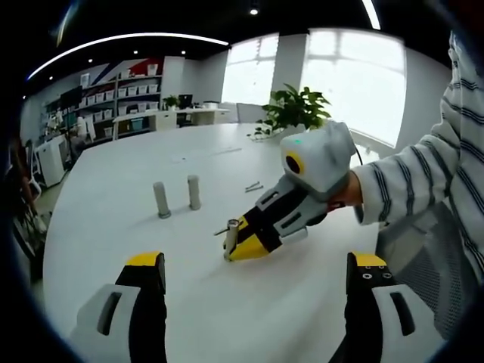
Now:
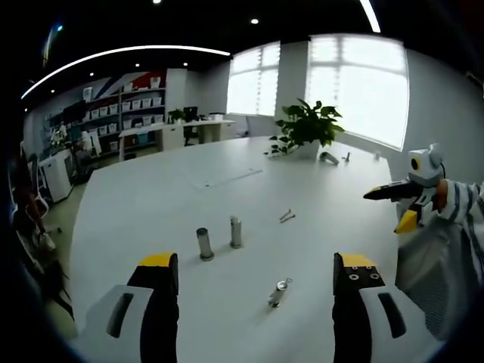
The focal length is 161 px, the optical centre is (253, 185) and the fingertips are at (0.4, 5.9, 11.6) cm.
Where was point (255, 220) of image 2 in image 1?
[220, 188]
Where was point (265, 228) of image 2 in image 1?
[229, 195]
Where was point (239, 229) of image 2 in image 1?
[195, 188]
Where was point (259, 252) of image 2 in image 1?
[216, 214]
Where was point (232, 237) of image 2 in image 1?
[190, 199]
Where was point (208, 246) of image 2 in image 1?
[165, 204]
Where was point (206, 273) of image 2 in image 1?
[160, 228]
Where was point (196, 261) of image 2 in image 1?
[153, 218]
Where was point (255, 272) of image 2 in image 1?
[207, 231]
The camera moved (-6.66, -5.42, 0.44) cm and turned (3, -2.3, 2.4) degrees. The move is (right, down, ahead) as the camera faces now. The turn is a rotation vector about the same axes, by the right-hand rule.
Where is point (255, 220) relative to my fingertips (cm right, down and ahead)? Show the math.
Match in image 1: (220, 188)
Lens distortion: small
Corrected for the turn = (220, 188) rotated by (-3, 2.3, -2.4) degrees = (227, 198)
Shift in x = 227 - 255 = -28 px
Pixels from centre = 227 - 253 = -26 px
Depth = (focal length * move right - pixels from centre * move ahead) / shift = (161 * (-6.66) - (-26) * 0.44) / (-28) = (-1072.26 - (-11.44)) / (-28) = -1060.82 / (-28) = 37.9 cm
Right of the camera: about 0.5 cm
Down from the camera: about 8.4 cm
From the fingertips = (right, down, depth) - fingertips = (0.5, 8.4, 37.9) - (0.4, 5.9, 11.6) = (0.1, 2.5, 26.3) cm
Would the fingertips close on that exact spot? no
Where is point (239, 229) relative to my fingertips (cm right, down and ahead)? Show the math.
Match in image 1: (195, 188)
Lens distortion: small
Corrected for the turn = (195, 188) rotated by (-3, 2.3, -2.4) degrees = (202, 199)
Shift in x = 202 - 239 = -37 px
Pixels from centre = 202 - 253 = -51 px
Depth = (focal length * move right - pixels from centre * move ahead) / shift = (161 * (-6.66) - (-51) * 0.44) / (-37) = (-1072.26 - (-22.44)) / (-37) = -1049.82 / (-37) = 28.4 cm
Right of the camera: about -2.5 cm
Down from the camera: about 8.0 cm
From the fingertips = (right, down, depth) - fingertips = (-2.5, 8.0, 28.4) - (0.4, 5.9, 11.6) = (-2.9, 2.1, 16.8) cm
Would the fingertips close on that exact spot? no
